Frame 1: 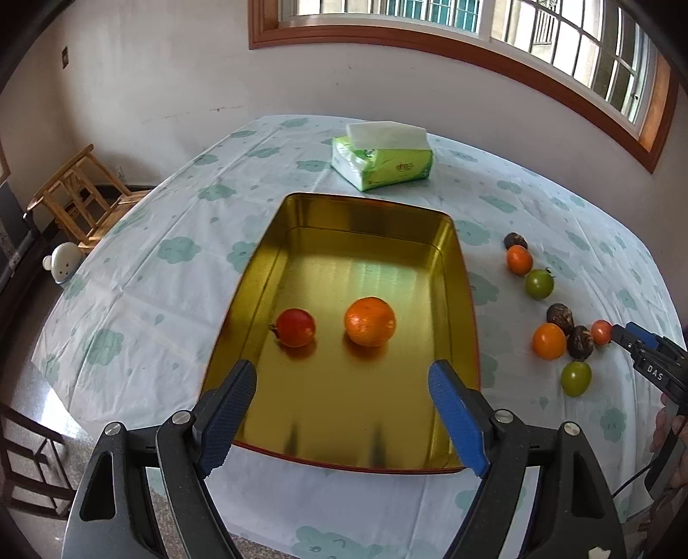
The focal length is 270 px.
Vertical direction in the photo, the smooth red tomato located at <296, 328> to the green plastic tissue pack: up.
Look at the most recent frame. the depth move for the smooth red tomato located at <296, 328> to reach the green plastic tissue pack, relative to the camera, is farther
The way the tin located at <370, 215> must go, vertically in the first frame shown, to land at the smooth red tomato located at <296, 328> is down.
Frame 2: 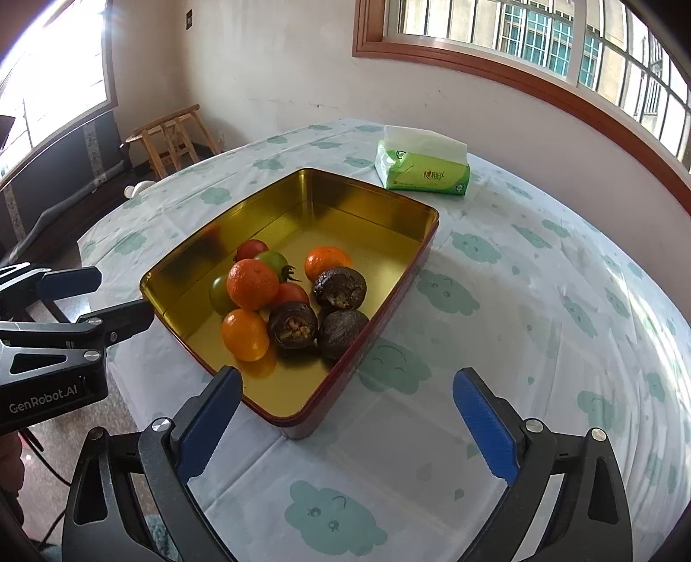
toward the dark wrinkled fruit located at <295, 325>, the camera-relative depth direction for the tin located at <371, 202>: closer
